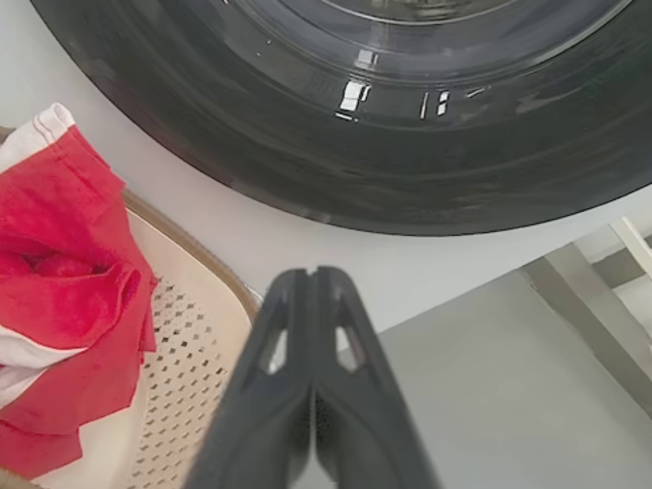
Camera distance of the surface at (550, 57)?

37.2 centimeters.

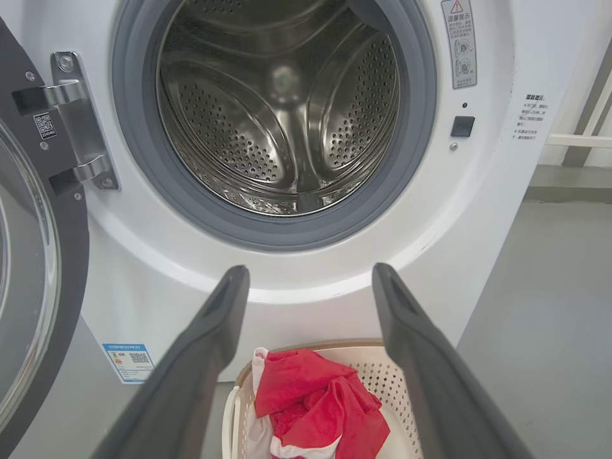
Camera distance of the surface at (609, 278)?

81.6 centimeters.

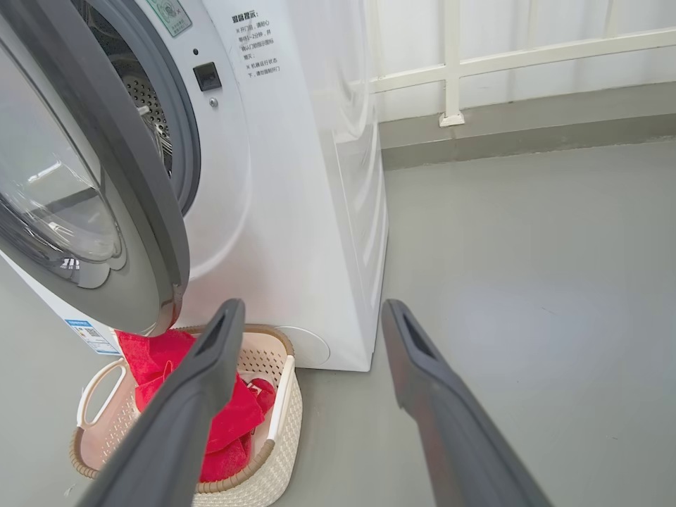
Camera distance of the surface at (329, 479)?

44.9 centimeters.

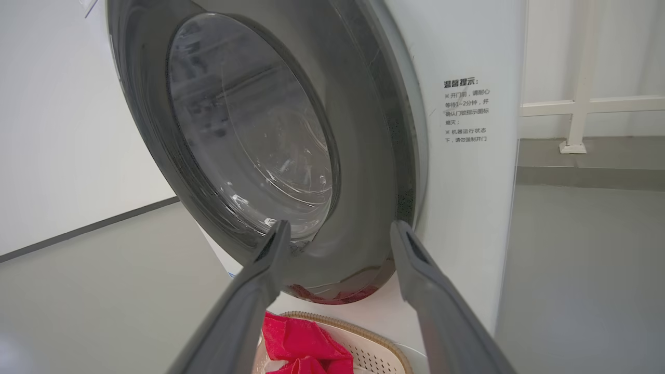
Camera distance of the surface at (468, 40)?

15.6 centimeters.

